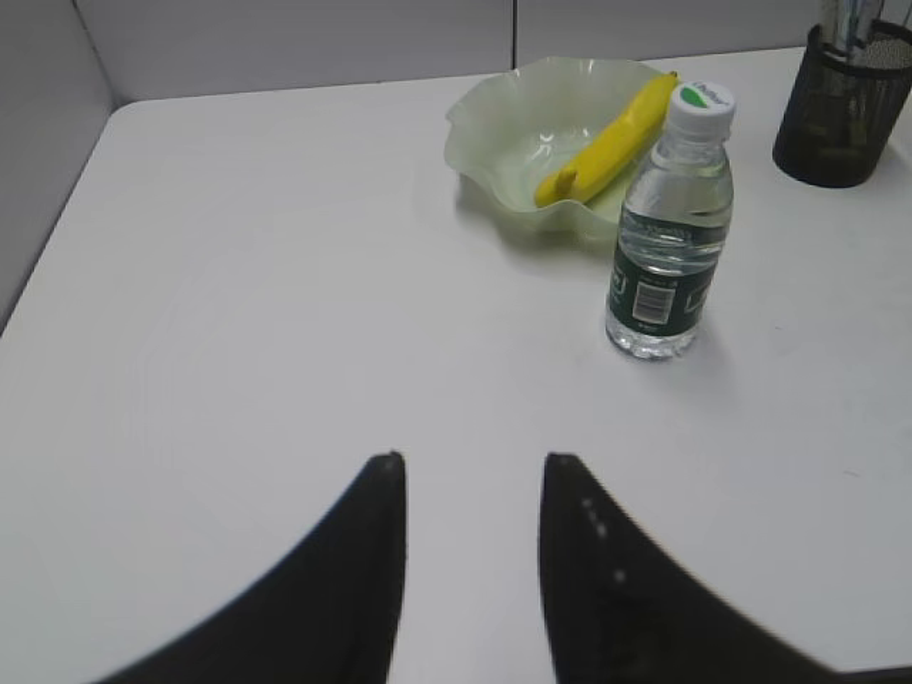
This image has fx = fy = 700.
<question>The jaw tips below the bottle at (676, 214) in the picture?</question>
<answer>Yes.</answer>
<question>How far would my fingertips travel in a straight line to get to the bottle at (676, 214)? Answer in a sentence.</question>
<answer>The gap from the gripper tips to the bottle at (676, 214) is around 11.1 in.</answer>
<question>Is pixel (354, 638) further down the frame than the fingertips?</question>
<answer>Yes.</answer>
